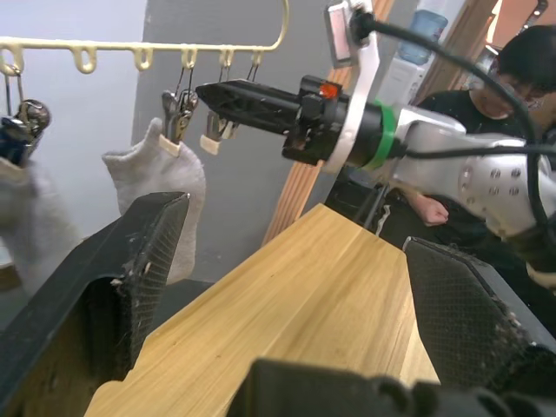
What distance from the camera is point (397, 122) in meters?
0.25

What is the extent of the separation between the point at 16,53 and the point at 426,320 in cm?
21.8

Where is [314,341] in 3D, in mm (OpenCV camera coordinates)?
(43, 159, 408)

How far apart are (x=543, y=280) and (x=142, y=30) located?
1046 mm

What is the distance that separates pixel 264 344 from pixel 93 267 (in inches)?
14.25

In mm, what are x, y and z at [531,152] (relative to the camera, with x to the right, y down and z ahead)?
(157, -35, 208)

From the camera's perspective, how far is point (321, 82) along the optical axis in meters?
0.25

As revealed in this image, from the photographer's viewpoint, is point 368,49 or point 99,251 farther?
point 368,49

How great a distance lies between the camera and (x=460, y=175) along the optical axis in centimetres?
24.5

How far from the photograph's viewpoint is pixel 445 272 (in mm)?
85

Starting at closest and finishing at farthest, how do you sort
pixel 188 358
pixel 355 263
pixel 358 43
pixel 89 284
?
pixel 89 284
pixel 358 43
pixel 188 358
pixel 355 263

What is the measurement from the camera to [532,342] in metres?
0.06

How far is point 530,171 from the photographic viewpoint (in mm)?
214

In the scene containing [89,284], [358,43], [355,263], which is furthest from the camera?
[355,263]

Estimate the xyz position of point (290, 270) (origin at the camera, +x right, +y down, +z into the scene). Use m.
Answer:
(0.020, 0.094, 0.523)

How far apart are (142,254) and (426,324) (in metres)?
0.07

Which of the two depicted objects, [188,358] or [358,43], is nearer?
[358,43]

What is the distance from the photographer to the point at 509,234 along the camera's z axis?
0.24m

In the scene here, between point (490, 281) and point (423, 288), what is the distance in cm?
2.3

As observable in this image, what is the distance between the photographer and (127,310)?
63 mm

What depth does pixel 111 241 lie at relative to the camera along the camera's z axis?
68 mm

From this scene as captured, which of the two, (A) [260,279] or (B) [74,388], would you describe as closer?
(B) [74,388]

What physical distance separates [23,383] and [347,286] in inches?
19.48
